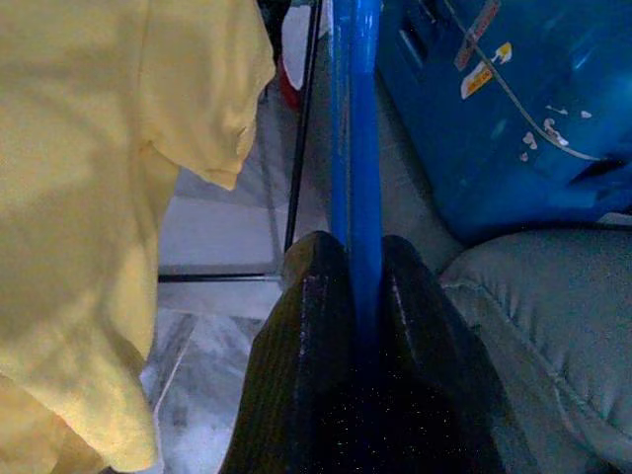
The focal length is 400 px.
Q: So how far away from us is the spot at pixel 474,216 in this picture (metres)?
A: About 0.408 meters from the camera.
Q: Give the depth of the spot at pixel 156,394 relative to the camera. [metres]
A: Depth: 0.691 meters.
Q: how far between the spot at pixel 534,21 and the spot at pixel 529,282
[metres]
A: approx 0.223 meters
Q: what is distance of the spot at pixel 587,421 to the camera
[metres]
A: It's 0.287 meters away.
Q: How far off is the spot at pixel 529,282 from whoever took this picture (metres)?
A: The spot at pixel 529,282 sits about 0.340 meters away.
